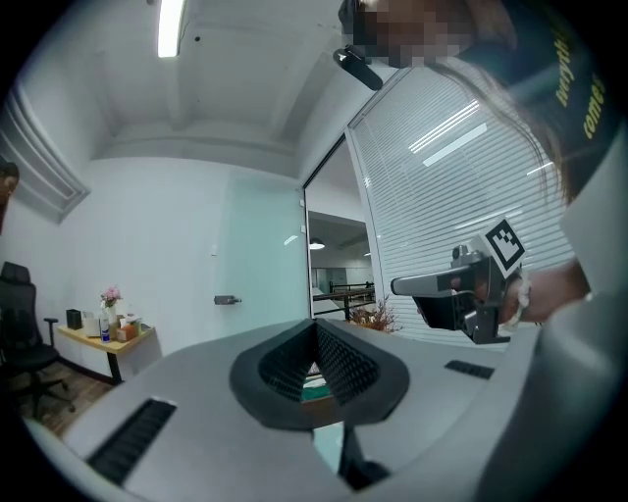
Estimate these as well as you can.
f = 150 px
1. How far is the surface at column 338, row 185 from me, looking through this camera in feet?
8.0 feet.
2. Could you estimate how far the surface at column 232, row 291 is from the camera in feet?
4.1 feet.
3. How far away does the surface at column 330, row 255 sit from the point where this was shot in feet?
12.6 feet.
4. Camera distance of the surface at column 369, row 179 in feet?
2.8 feet.
